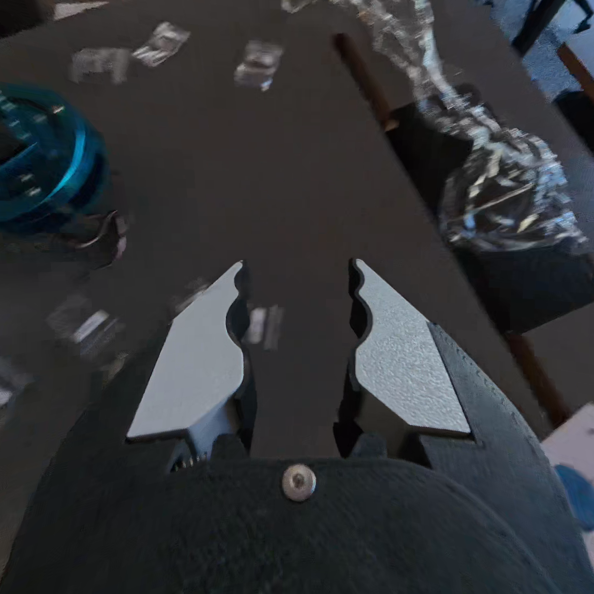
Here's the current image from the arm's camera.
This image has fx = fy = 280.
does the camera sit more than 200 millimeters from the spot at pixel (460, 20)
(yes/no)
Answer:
yes
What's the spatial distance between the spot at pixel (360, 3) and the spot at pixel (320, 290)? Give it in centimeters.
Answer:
34.0
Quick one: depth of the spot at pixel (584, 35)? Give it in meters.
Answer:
0.748
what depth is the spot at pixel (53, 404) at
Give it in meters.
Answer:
0.255
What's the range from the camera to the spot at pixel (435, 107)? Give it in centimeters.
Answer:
28.6
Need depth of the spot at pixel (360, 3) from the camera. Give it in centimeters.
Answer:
30.9
